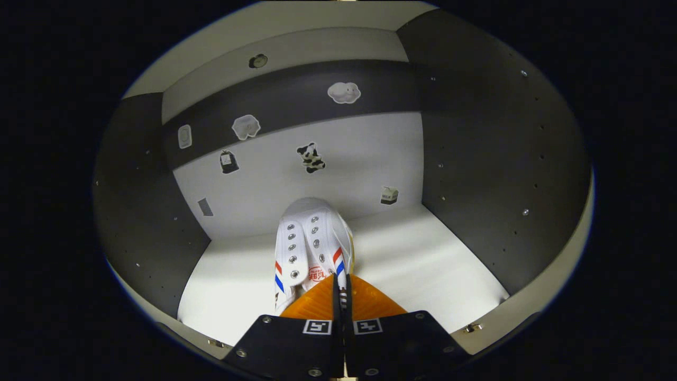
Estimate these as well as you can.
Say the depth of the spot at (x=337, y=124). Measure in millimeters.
245 mm

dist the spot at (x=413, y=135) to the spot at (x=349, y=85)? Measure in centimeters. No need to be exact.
15 cm

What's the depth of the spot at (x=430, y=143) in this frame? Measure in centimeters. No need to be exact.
25 cm

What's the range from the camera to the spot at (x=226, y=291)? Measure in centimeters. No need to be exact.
17 cm

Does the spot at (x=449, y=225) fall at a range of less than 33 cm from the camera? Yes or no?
yes

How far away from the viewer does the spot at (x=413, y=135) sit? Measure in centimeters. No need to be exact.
26 cm

